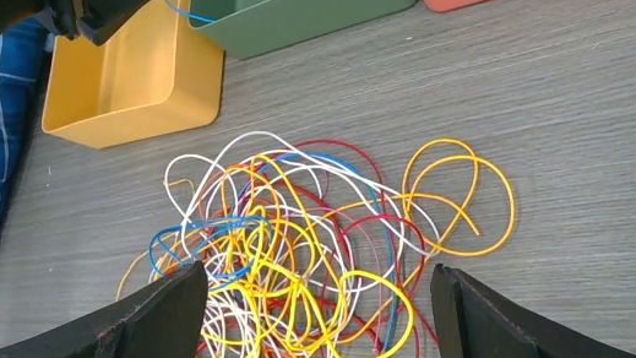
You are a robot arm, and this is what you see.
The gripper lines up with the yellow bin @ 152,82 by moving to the left.
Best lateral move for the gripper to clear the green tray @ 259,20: right.
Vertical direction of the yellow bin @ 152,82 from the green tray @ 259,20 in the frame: down
